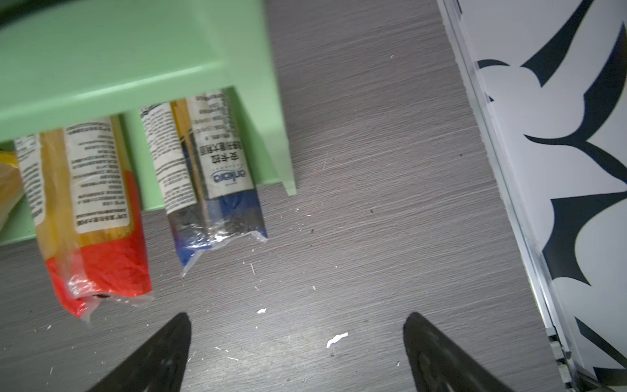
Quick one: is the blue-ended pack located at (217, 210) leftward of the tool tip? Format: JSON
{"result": true}
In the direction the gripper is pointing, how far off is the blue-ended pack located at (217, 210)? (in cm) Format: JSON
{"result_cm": 9.6}
